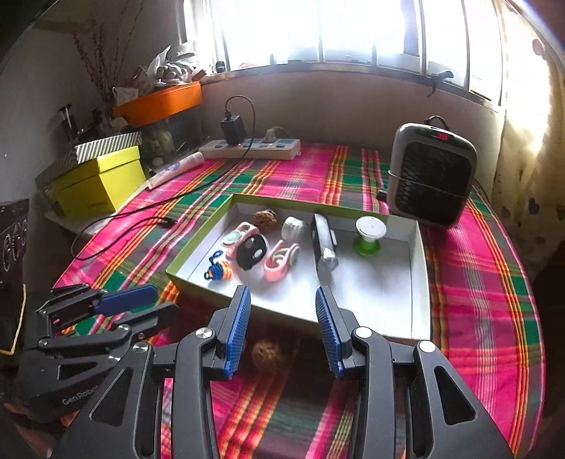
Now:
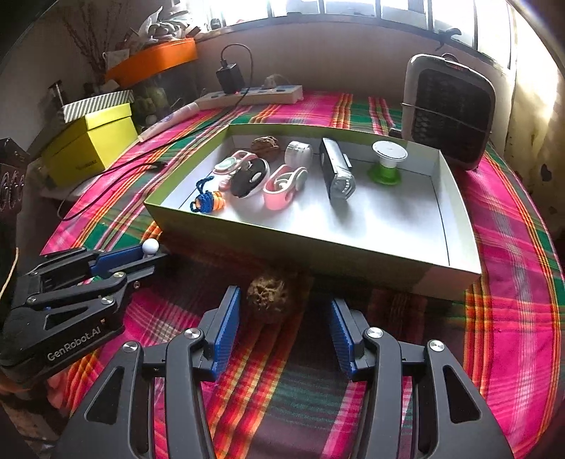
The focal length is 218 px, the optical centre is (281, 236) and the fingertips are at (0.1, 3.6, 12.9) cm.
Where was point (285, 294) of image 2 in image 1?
[279, 353]
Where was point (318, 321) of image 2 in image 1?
[304, 370]
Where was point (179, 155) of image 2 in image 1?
[188, 213]
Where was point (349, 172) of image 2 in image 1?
[334, 252]
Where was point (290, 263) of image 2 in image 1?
[283, 329]
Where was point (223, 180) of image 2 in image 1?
[229, 249]
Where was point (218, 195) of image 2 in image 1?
[226, 265]
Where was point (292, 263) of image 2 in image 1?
[285, 329]
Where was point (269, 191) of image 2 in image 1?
[268, 267]
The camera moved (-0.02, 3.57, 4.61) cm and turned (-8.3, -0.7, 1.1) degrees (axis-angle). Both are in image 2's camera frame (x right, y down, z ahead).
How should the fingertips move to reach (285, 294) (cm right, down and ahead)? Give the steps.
Same point in image 1: (279, 353)
Lens distortion: too large to triangulate
Depth by eye ~ 11.0 cm
Right of the camera = (x - centre x) * depth / focal length = (285 - 281) * 11.0 / 218 = 0.2 cm
Down from the camera = (y - centre y) * depth / focal length = (294 - 236) * 11.0 / 218 = 2.9 cm
Offset = (right, down, depth) - fingertips = (0.2, 2.9, 11.0) - (0.1, 3.6, 12.9) = (0.1, -0.7, -1.9) cm
Is that point where the fingertips would close? maybe
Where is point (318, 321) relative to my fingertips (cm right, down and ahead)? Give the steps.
Same point in image 1: (304, 370)
Lens distortion: too large to triangulate
Depth by eye ~ 11.8 cm
Right of the camera ~ 2.2 cm
Down from the camera ~ 4.9 cm
Offset = (right, down, depth) - fingertips = (2.2, 4.9, 11.8) - (0.1, 3.6, 12.9) = (2.1, 1.3, -1.1) cm
Is that point where the fingertips would close? maybe
